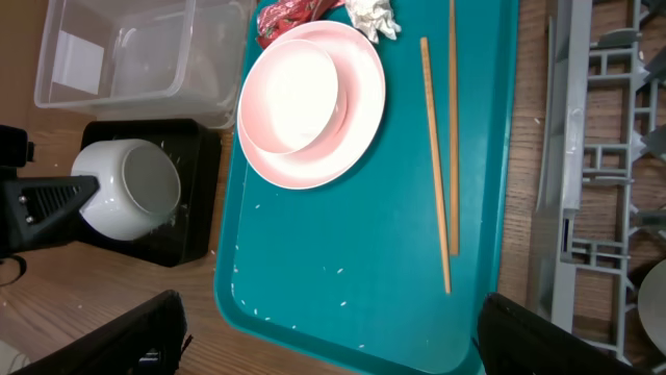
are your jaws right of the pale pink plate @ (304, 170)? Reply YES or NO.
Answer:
YES.
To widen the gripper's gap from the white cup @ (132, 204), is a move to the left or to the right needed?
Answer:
Right.
